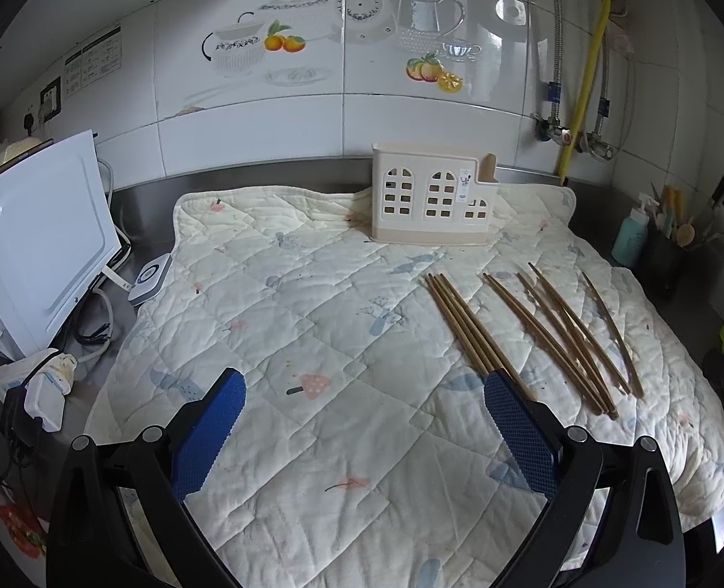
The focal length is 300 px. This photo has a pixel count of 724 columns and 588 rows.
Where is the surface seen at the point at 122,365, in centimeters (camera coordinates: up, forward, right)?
(-7.9, 23.5, -25.7)

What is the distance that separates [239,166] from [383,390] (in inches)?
16.07

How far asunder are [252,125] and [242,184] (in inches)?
4.02

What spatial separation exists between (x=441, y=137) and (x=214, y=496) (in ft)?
1.849

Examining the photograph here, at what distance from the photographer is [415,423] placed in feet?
0.709

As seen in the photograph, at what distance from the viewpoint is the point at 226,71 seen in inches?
13.27

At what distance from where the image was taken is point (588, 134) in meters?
0.419

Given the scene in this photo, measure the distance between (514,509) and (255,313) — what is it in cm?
31.0

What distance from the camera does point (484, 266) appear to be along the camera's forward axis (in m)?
0.403

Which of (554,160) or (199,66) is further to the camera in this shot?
(554,160)

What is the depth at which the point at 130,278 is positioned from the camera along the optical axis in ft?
1.270

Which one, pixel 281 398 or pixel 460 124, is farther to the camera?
pixel 460 124

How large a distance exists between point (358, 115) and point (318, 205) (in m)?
0.164

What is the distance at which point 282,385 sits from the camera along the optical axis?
0.790ft

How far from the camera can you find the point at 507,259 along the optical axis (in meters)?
0.416

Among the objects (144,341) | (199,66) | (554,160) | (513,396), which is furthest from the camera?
(554,160)

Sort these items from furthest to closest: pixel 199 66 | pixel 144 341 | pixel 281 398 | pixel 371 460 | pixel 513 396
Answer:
pixel 199 66 → pixel 144 341 → pixel 281 398 → pixel 371 460 → pixel 513 396

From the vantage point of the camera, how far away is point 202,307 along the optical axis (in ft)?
1.044

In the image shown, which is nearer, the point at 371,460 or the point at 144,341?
the point at 371,460

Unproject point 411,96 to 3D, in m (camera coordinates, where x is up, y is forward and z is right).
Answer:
(0.322, 0.402, 0.080)

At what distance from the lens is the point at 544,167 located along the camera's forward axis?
1.604 feet

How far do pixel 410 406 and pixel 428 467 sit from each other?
0.185 ft

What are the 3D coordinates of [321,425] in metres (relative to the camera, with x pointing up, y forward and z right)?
(-0.102, 0.213, -0.031)
